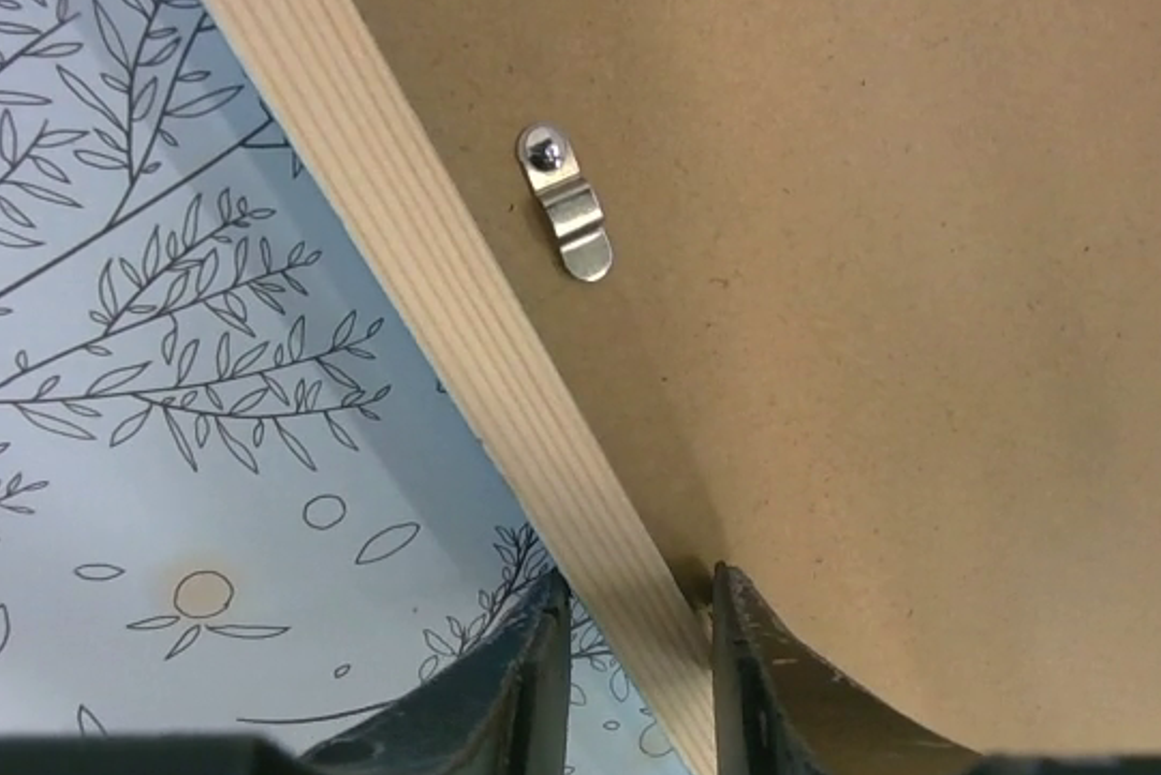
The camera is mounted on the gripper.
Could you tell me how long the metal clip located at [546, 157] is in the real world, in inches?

0.9 in

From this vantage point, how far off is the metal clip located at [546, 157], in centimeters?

12.4 cm

